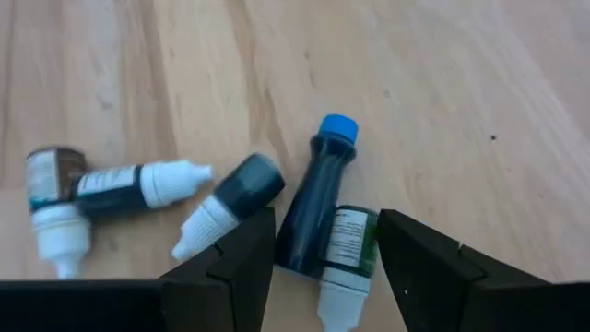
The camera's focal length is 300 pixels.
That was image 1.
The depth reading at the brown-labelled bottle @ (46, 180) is 11 centimeters.
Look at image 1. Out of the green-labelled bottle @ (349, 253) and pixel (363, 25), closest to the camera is the green-labelled bottle @ (349, 253).
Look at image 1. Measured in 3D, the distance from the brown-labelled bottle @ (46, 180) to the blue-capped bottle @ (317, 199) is 10 centimeters.
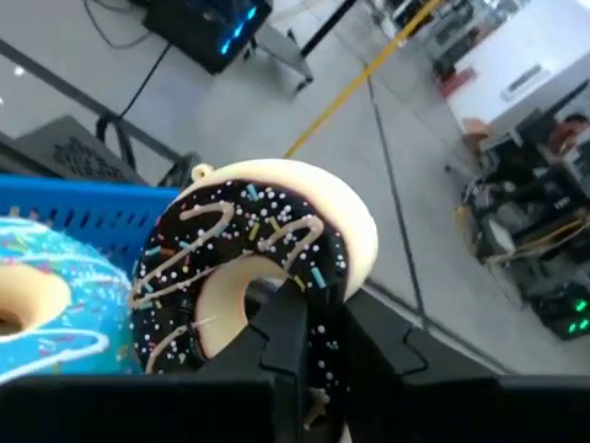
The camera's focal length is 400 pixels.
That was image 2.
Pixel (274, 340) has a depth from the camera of 7 centimeters.
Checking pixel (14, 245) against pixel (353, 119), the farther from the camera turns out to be pixel (353, 119).
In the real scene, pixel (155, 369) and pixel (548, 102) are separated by 627 centimeters, point to point.
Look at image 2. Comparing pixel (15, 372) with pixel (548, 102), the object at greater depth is pixel (548, 102).
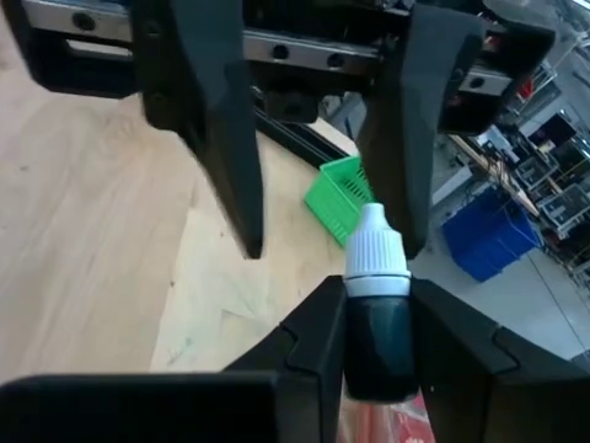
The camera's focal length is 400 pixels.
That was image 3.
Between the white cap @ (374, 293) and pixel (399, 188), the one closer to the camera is the white cap @ (374, 293).
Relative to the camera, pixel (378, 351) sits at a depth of 9 centimeters.
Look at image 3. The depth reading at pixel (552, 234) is 475 centimeters.
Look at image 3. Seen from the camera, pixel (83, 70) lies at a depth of 16 centimeters.
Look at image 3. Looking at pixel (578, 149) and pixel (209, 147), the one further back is pixel (578, 149).
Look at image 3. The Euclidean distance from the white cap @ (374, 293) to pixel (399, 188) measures 4 centimeters.
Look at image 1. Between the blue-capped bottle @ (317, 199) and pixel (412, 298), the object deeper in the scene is the blue-capped bottle @ (317, 199).
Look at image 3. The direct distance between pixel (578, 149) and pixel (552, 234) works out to 109 centimeters.
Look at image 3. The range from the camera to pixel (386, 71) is 14 centimeters.
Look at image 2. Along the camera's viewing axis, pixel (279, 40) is 271 centimeters out.
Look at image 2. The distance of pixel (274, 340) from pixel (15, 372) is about 7 centimeters.
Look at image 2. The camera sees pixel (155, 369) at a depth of 11 centimeters.
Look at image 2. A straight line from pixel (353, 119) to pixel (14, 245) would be 329 centimeters long.
